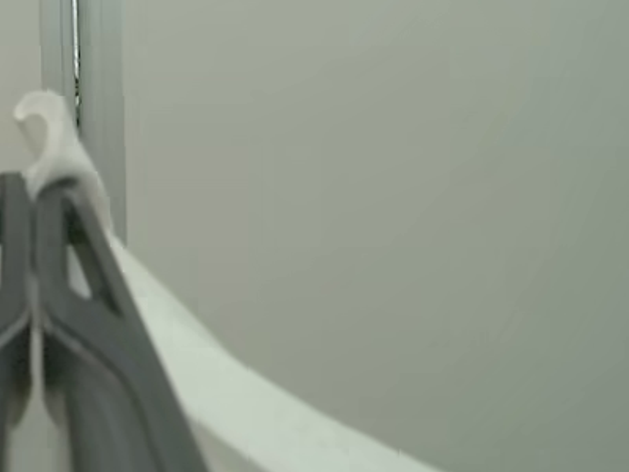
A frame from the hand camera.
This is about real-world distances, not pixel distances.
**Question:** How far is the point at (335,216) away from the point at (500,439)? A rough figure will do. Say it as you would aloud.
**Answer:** twenty-five centimetres

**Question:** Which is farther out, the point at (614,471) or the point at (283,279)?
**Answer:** the point at (614,471)

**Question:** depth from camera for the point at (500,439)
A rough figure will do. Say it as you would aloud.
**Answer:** seventy-six centimetres

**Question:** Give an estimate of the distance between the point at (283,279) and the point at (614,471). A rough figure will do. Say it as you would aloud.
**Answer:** thirty-eight centimetres

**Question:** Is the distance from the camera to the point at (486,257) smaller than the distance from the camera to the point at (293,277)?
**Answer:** no

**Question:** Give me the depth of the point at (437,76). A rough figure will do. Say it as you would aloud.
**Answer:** sixty-nine centimetres

